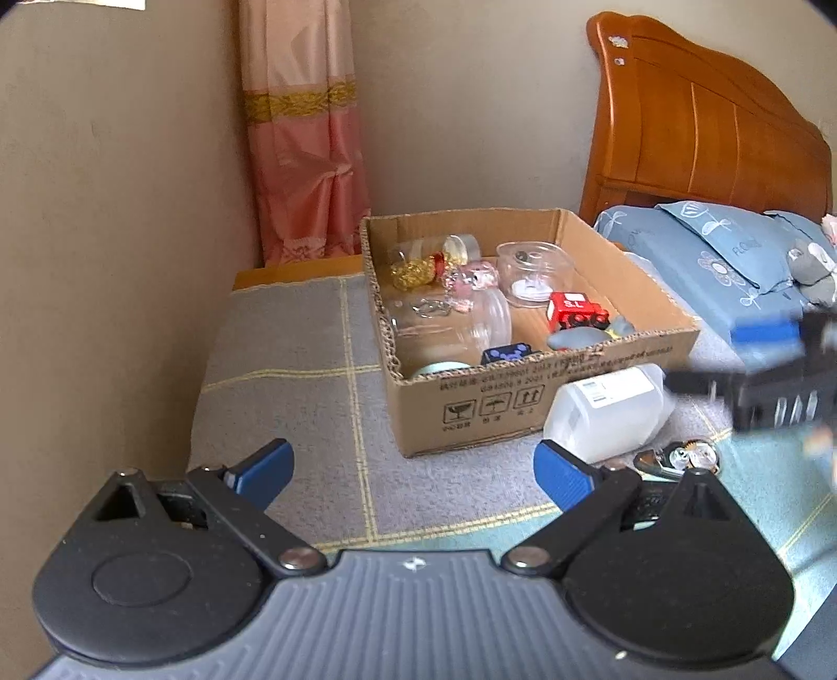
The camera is 23.3cm above the tabletop.
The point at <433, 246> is 2.7cm above the tabletop.
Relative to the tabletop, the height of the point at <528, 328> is 1.7cm.
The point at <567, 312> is 4.3cm above the tabletop.
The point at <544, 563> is 16.8cm above the tabletop.
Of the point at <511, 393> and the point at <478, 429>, the point at <511, 393> is higher.
